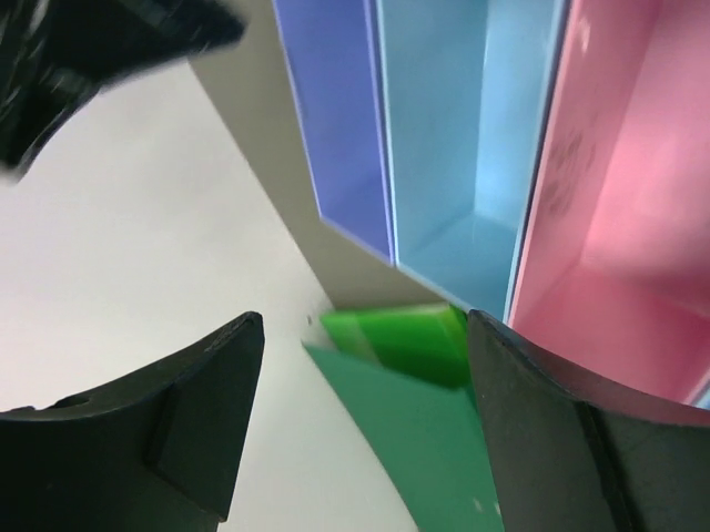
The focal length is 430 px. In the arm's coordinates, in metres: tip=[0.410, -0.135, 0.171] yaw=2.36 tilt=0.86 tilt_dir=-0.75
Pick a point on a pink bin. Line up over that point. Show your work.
Pink bin: at (612, 288)
Where the gripper would land: (592, 153)
Gap right in the image ≈ 0.043 m
Gap up in the image ≈ -0.062 m
Image right, in the arm's axes = (cos(yaw), sin(yaw)) = (cos(2.36), sin(2.36)) = (-0.710, 0.704)
Image up, in the arm's axes = (-sin(yaw), cos(yaw)) = (-0.704, -0.710)
Move = gap right * image right + gap up * image up = 0.043 * (-0.710, 0.704) + (-0.062) * (-0.704, -0.710) = (0.013, 0.074) m
Goal = tip + move = (0.410, -0.135) + (0.013, 0.074) = (0.423, -0.061) m
Distance to move = sqrt(0.013^2 + 0.074^2) = 0.075 m
Lined up before moving (within 0.02 m)? 0.075 >= 0.02, so no
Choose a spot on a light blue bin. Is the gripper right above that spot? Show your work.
Light blue bin: at (469, 65)
Where the gripper would land: (592, 153)
Gap right in the image ≈ -0.067 m
Gap up in the image ≈ 0.024 m
Image right, in the arm's axes = (cos(yaw), sin(yaw)) = (cos(2.36), sin(2.36)) = (-0.710, 0.704)
Image up, in the arm's axes = (-sin(yaw), cos(yaw)) = (-0.704, -0.710)
Move = gap right * image right + gap up * image up = -0.067 * (-0.710, 0.704) + 0.024 * (-0.704, -0.710) = (0.031, -0.064) m
Goal = tip + move = (0.410, -0.135) + (0.031, -0.064) = (0.441, -0.199) m
Distance to move = sqrt(0.031^2 + (-0.064)^2) = 0.071 m
Lined up (within 0.02 m)? 0.071 >= 0.02, so no
